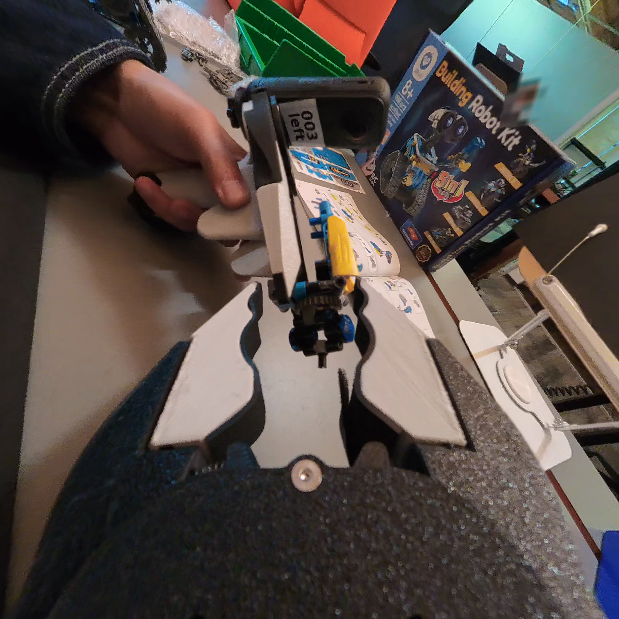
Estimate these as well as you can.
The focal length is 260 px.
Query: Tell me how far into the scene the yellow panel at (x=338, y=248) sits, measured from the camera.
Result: 0.150 m.
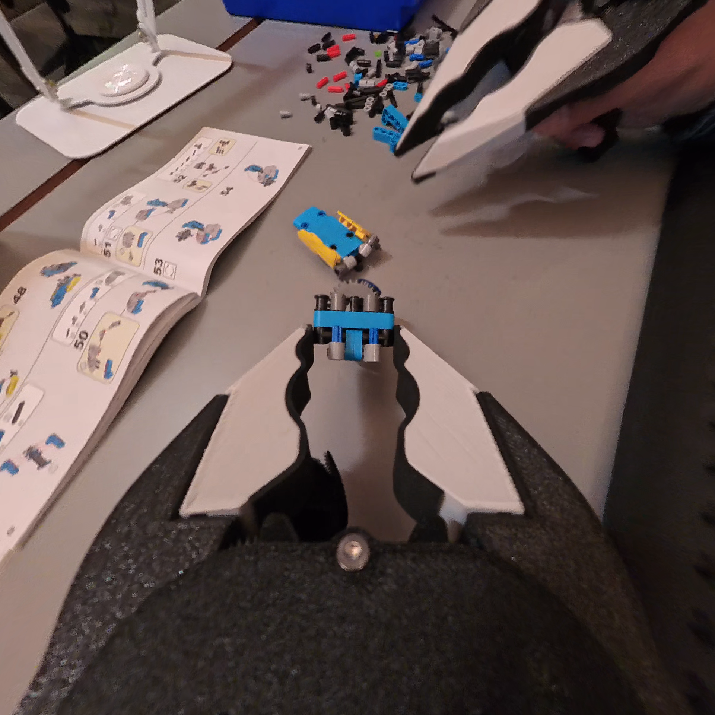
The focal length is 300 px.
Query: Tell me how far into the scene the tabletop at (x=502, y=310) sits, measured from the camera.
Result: 0.199 m.
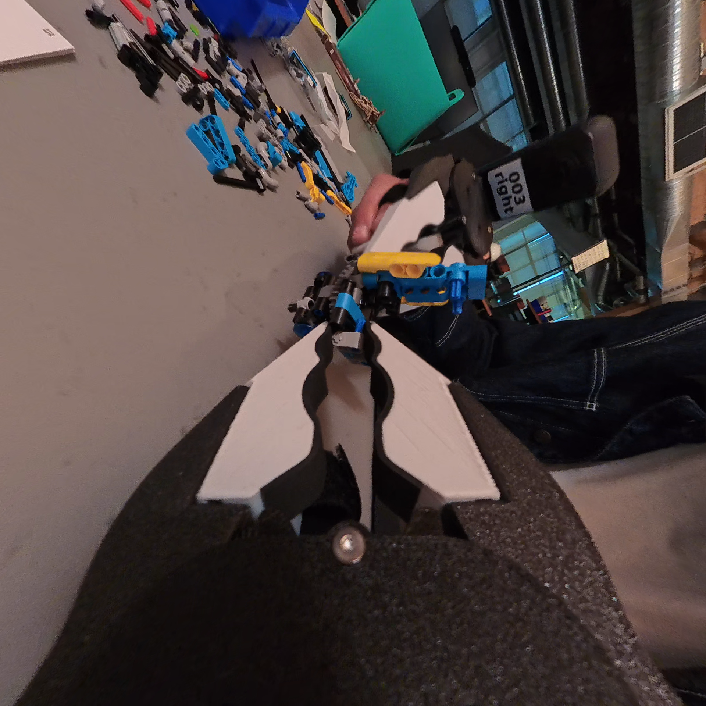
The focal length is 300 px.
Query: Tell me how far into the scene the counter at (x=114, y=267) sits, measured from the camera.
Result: 0.133 m.
